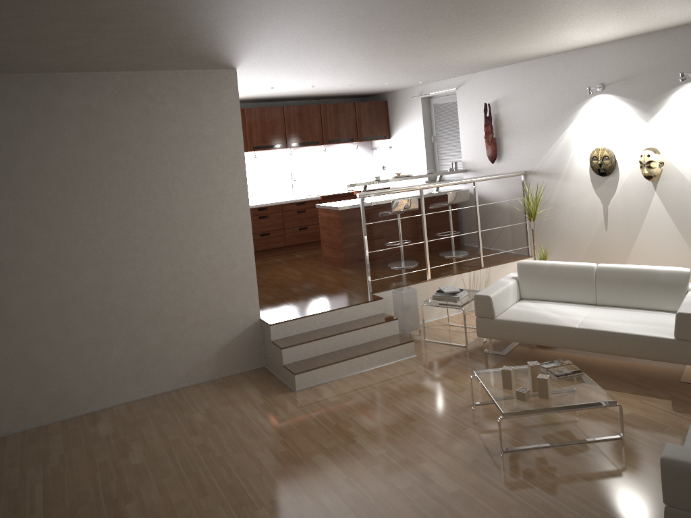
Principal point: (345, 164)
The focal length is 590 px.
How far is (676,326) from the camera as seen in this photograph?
431 cm

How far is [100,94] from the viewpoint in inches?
195

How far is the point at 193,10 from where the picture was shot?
125 inches

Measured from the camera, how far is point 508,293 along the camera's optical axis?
5.45 metres

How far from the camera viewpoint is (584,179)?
6.42 metres

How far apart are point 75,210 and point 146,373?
1.53 m

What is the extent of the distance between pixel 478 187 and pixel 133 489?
5.56 meters

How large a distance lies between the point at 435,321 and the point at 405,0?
162 inches

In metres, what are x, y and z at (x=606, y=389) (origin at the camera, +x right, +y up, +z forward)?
(1.96, -1.69, 4.44)

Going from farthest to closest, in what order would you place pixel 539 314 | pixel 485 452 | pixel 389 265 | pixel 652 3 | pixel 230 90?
pixel 389 265 > pixel 230 90 > pixel 539 314 > pixel 652 3 > pixel 485 452

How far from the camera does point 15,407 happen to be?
15.2ft

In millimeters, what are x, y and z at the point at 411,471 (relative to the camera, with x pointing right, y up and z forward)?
(404, -1862, 3587)

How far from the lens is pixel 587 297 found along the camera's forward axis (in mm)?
5266

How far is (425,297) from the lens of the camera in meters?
6.45

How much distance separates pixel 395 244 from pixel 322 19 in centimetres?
417

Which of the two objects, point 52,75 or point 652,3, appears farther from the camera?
point 52,75

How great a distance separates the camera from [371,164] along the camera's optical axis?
10.3 m

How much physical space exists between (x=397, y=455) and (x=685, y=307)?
2401mm

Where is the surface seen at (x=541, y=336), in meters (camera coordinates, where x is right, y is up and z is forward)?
(1.63, -1.44, 4.92)

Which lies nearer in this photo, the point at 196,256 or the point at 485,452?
the point at 485,452

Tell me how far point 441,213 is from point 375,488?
4994 mm

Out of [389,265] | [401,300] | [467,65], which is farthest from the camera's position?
[389,265]

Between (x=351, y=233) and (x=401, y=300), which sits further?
(x=351, y=233)
